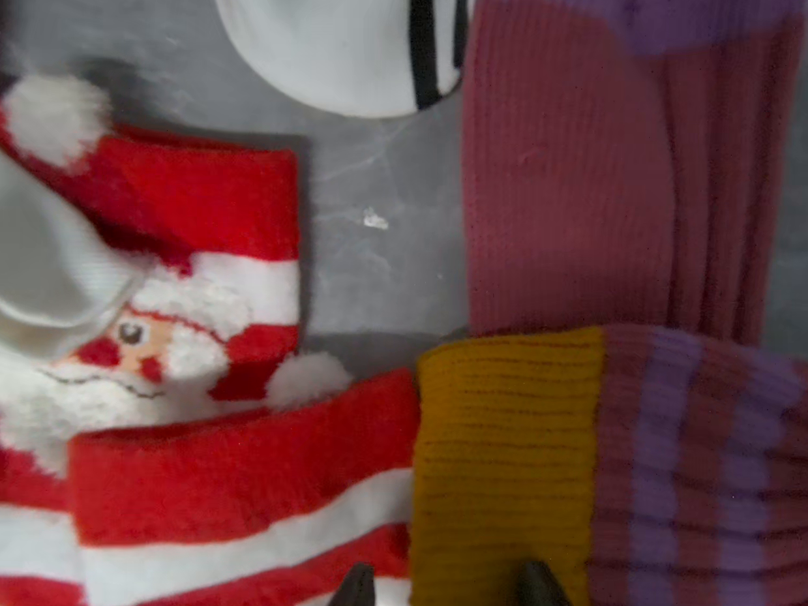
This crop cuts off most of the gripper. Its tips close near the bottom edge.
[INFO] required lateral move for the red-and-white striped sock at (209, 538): left
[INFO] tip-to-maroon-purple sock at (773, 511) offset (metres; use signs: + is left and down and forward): -0.07, -0.01, 0.01
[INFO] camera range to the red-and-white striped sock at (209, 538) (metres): 0.09
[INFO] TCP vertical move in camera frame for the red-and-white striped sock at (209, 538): up
